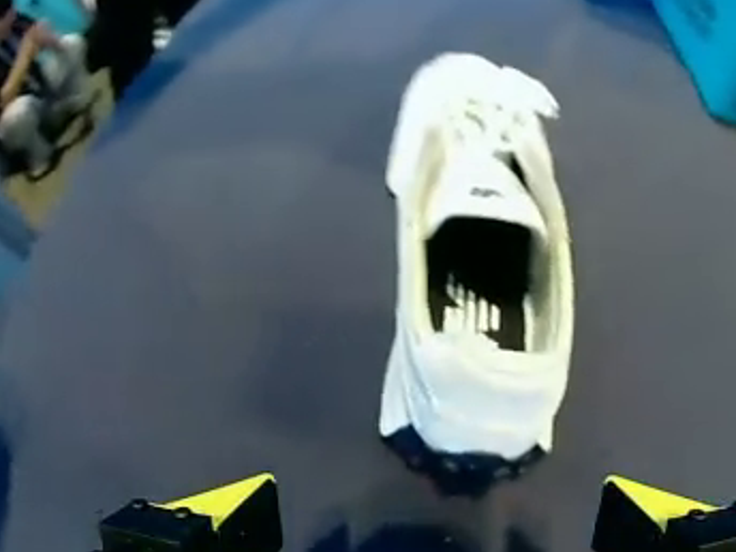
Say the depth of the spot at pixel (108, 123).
Approx. 42.3 centimeters
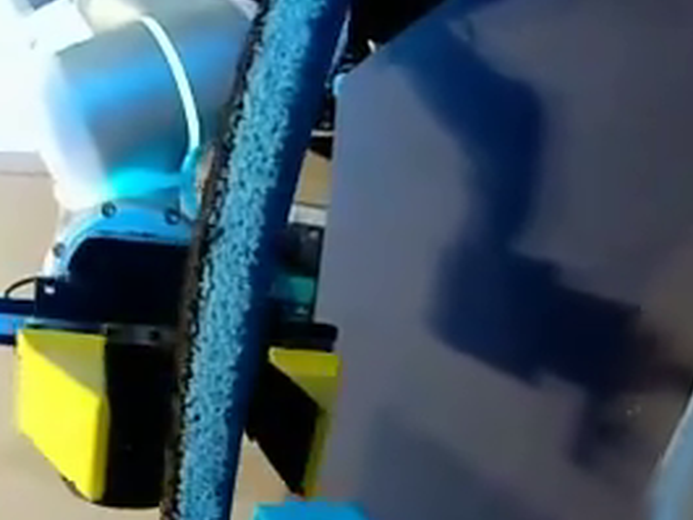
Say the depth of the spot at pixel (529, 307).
Approx. 45.4 centimeters
